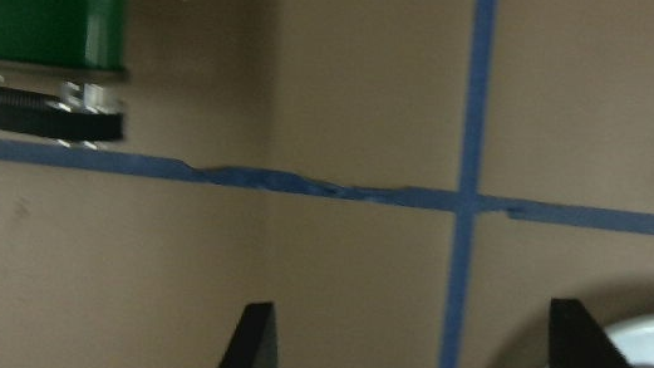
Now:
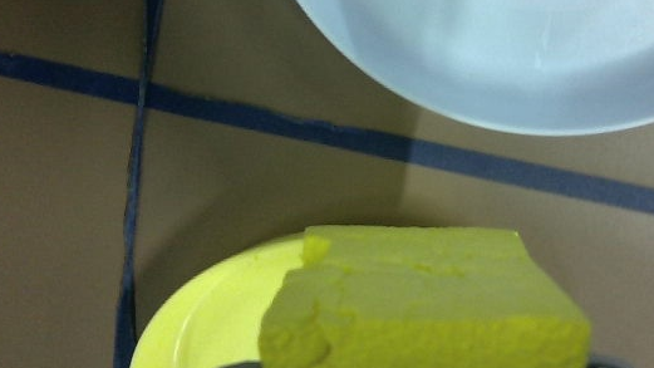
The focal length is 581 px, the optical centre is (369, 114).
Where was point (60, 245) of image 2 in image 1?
out of view
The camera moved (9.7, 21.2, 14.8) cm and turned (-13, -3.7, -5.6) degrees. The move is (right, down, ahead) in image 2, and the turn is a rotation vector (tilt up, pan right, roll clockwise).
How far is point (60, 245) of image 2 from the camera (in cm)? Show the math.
Match in image 1: out of view, so can't triangulate
Depth ≈ 23.7 cm
